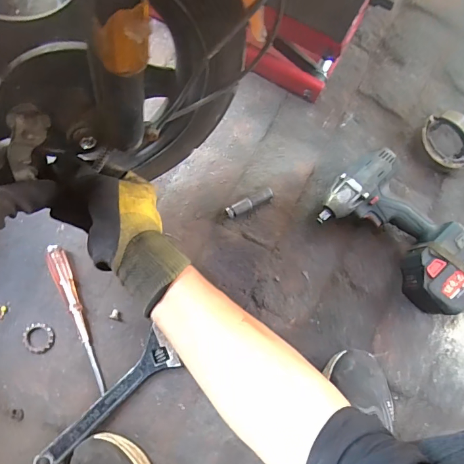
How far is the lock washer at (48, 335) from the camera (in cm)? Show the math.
Edges: (22, 338), (55, 338)
Physical size across the view ≈ 4.9 cm
Size in pixels = 55 - 22 = 33 px
Focal length ≈ 380 px
Distance = focal length × physical size / size in pixels = 380 × 4.9 / 33 = 56.4 cm
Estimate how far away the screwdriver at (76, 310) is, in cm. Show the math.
Edges: (52, 245), (102, 395)
Physical size across the view ≈ 23.6 cm
Size in pixels = √((102 - 52)² + (395 - 245)²) = 158 px
Distance = focal length × physical size / size in pixels = 380 × 23.6 / 158 = 56.8 cm
